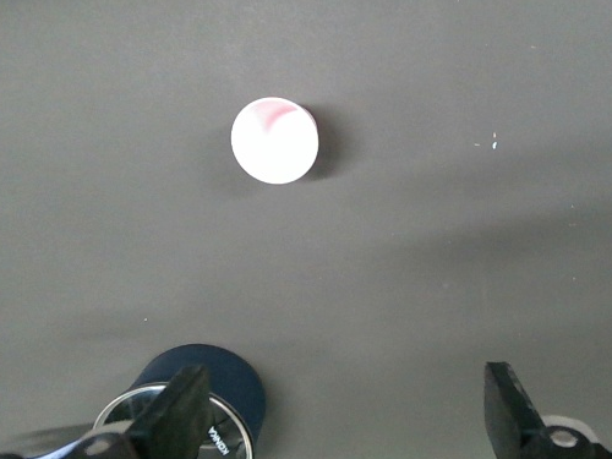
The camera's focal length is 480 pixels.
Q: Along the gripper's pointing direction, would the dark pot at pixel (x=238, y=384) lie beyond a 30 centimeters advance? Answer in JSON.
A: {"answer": true}
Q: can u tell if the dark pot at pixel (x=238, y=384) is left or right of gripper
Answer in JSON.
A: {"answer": "left"}
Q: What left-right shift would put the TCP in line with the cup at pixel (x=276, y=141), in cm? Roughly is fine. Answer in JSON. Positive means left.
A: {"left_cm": 9}
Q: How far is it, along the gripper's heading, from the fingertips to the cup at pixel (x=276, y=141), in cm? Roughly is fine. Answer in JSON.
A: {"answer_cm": 31}
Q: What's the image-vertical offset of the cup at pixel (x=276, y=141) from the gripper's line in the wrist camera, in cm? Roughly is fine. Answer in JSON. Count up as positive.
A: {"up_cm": 11}
